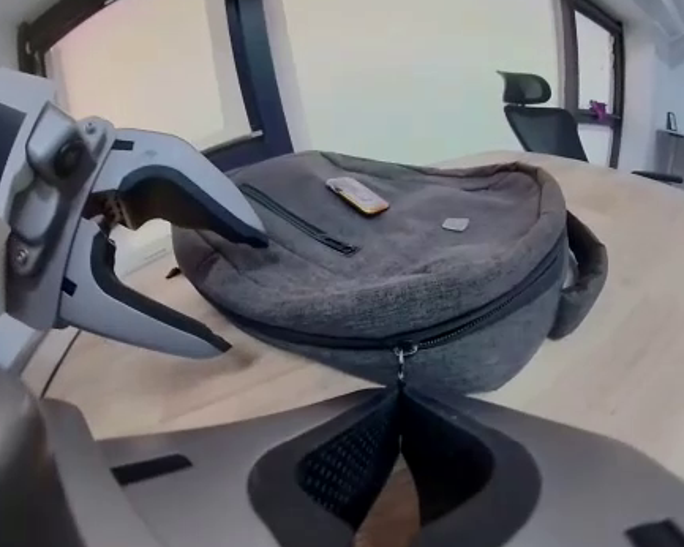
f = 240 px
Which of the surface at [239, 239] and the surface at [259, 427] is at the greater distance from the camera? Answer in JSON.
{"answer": "surface at [239, 239]"}
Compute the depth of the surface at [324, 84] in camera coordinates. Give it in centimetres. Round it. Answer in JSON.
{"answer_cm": 74}
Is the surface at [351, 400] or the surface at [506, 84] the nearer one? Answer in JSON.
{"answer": "surface at [351, 400]"}
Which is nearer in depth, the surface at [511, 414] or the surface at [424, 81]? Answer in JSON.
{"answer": "surface at [511, 414]"}
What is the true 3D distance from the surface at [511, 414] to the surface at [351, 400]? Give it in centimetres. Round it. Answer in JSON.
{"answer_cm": 6}
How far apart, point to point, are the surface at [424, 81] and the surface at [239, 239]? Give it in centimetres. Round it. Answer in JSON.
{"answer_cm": 102}
